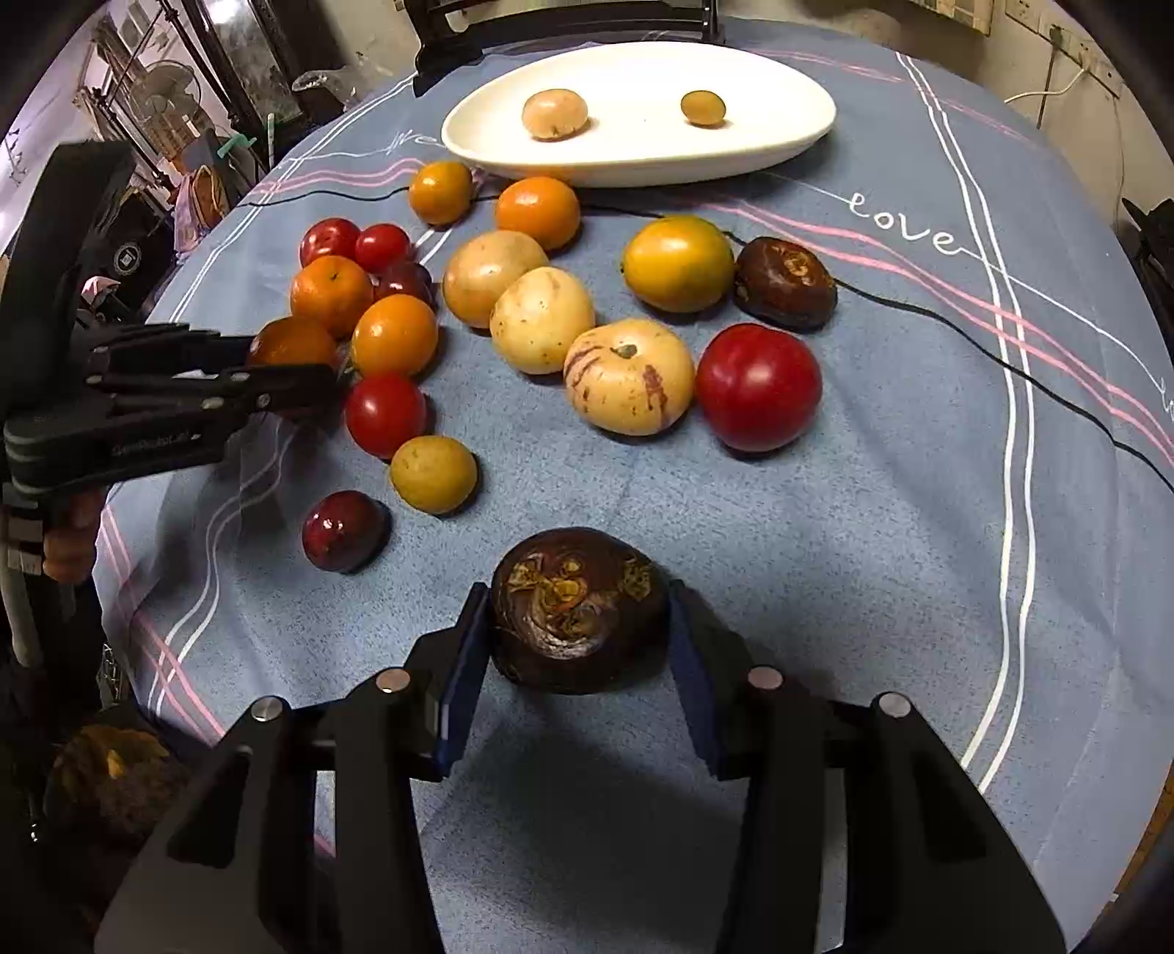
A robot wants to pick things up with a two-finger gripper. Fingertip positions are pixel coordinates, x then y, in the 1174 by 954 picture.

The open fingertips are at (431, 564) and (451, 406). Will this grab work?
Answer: Yes

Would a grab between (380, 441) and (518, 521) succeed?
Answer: No

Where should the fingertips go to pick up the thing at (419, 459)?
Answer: [[398, 536], [485, 422]]

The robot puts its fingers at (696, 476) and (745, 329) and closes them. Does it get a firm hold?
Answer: Yes

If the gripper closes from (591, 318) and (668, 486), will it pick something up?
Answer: No

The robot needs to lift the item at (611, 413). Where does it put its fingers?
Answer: [[674, 474], [706, 327]]

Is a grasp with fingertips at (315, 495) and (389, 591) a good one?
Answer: Yes

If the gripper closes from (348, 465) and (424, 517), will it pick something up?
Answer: No

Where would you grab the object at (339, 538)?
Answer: [[313, 496], [398, 586]]

